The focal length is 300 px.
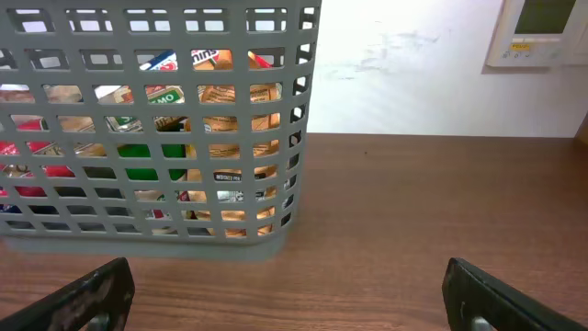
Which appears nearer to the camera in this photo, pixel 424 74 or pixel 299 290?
pixel 299 290

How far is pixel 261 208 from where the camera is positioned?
0.919ft

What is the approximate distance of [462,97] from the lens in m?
0.574

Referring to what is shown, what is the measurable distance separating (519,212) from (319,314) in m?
0.313

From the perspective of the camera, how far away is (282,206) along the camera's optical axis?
0.972ft

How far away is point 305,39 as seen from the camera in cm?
20.6

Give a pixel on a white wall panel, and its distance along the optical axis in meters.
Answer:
(413,78), 0.562 meters

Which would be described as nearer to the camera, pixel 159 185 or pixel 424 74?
pixel 159 185

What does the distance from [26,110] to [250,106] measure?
6.60 inches

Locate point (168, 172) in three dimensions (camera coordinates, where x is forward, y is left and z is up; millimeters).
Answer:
(251, 103, -7)

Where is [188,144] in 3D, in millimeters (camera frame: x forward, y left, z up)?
(253, 87, 17)

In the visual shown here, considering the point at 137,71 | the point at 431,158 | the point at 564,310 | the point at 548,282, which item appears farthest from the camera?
the point at 431,158

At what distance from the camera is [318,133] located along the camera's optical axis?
617 millimetres

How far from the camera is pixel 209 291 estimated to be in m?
0.285

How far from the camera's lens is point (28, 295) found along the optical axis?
280 millimetres

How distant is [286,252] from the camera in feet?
1.082

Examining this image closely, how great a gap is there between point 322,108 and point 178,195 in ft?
1.285

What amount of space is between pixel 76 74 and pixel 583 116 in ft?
2.678
